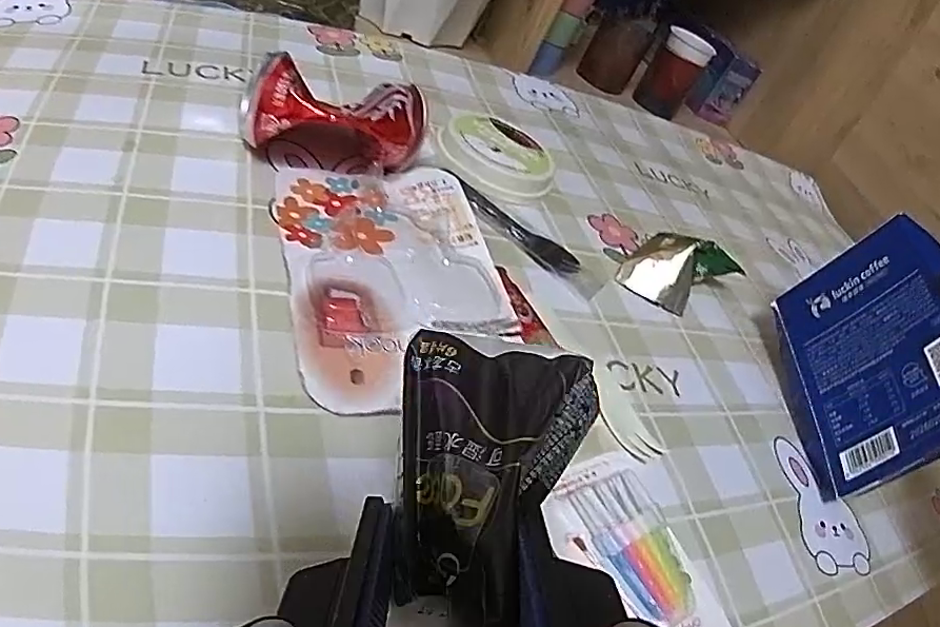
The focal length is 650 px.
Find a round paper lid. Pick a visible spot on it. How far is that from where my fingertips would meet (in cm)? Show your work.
Where the fingertips would meet: at (445, 515), depth: about 13.1 cm
Round paper lid: at (500, 152), depth: about 42.1 cm
Ahead = object depth - fingertip depth = 42.1 - 13.1 = 29.0 cm
Right of the fingertips: about 3.6 cm
Down from the fingertips: about -16.5 cm
Distance = sqrt(ahead^2 + right^2 + down^2) = sqrt(29.0^2 + 3.6^2 + (-16.5)^2) = 33.6 cm
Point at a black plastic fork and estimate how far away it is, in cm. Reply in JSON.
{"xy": [519, 232], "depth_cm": 38.4}
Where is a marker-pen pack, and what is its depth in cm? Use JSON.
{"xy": [625, 551], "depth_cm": 25.3}
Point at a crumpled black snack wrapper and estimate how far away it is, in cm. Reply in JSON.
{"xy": [488, 457], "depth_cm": 14.0}
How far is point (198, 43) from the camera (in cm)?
41.5
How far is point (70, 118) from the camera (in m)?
0.312
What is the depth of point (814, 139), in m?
0.791
